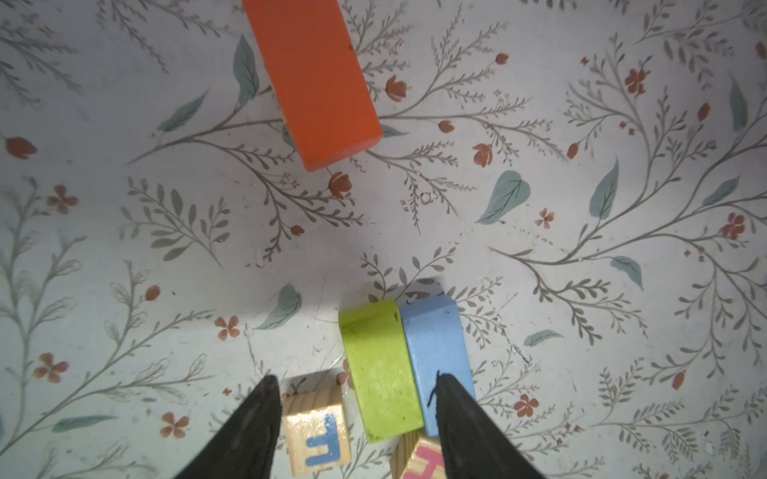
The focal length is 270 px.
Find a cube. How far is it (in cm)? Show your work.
Pixel: (432, 326)
Opposite edges: (413, 370), (468, 358)
Size in the image = √((468 - 413)² + (370 - 358)²) = 56 px
Physical size ≈ 2.9 cm
Depth = focal length × physical size / size in the image = 270 × 2.9 / 56 = 14.0 cm
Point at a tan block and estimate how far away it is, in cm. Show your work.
Pixel: (312, 411)
Opposite edges: (286, 437), (346, 425)
Size in the image = √((346 - 286)² + (437 - 425)²) = 61 px
Physical size ≈ 2.9 cm
Depth = focal length × physical size / size in the image = 270 × 2.9 / 61 = 12.8 cm
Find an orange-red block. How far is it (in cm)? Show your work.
Pixel: (299, 28)
Opposite edges: (272, 87), (356, 57)
Size in the image = √((356 - 272)² + (87 - 57)²) = 89 px
Physical size ≈ 2.9 cm
Depth = focal length × physical size / size in the image = 270 × 2.9 / 89 = 8.8 cm
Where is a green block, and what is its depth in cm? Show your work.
Pixel: (371, 325)
Opposite edges: (352, 377), (410, 364)
Size in the image = √((410 - 352)² + (377 - 364)²) = 59 px
Physical size ≈ 2.9 cm
Depth = focal length × physical size / size in the image = 270 × 2.9 / 59 = 13.3 cm
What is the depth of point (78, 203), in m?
0.13
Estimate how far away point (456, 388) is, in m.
0.08
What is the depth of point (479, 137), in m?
0.14
